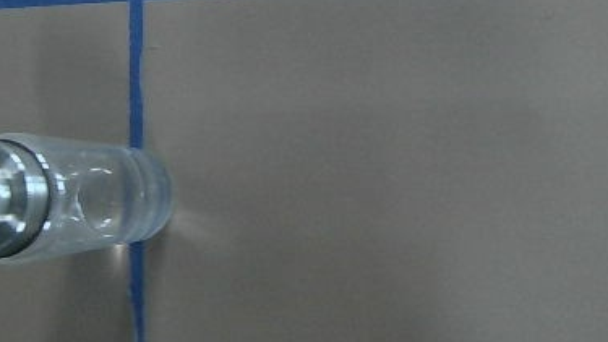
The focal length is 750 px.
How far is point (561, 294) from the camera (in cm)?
44.1
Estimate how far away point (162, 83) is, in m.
0.488
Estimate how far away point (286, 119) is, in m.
0.474
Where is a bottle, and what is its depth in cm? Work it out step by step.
Pixel: (4, 198)
Endpoints: (16, 134), (33, 258)
Span in the image = sqrt((33 - 16)^2 + (258 - 134)^2) = 125 px
Real span ≈ 5.7 cm
Depth = focal length * real span / span in the image = 750 * 5.7 / 125 = 34.2 cm
